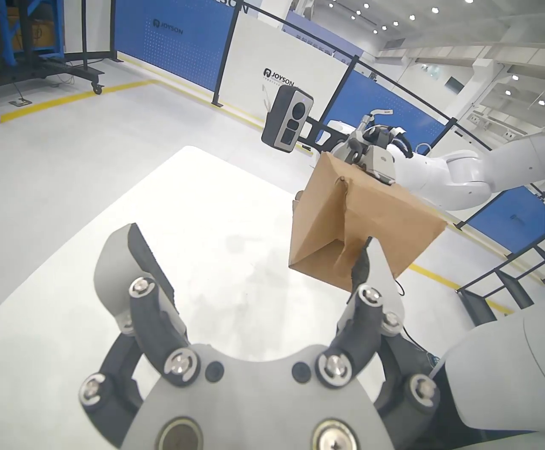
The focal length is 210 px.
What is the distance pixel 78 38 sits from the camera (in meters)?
2.02

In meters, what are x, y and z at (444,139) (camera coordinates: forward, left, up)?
(2.575, -2.469, 1.194)

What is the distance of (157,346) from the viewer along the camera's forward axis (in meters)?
0.06

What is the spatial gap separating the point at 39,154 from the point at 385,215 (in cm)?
176.3

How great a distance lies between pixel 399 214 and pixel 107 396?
0.532 feet

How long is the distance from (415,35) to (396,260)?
6790 millimetres

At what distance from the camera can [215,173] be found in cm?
58.0

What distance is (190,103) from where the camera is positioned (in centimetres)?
249.7

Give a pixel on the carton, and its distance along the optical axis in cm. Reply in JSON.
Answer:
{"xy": [362, 213], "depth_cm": 12.7}

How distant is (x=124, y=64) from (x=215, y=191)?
3.54m

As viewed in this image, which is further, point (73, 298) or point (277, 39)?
point (277, 39)

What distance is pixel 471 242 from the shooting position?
2758mm

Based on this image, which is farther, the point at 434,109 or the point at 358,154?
the point at 434,109

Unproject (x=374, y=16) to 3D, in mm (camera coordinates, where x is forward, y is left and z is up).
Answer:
(4139, -2551, 4757)

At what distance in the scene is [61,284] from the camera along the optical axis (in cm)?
25.7

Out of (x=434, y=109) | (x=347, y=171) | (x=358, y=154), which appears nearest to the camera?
(x=347, y=171)

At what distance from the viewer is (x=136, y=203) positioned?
39.8 cm

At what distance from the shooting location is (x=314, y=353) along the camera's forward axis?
6.3cm
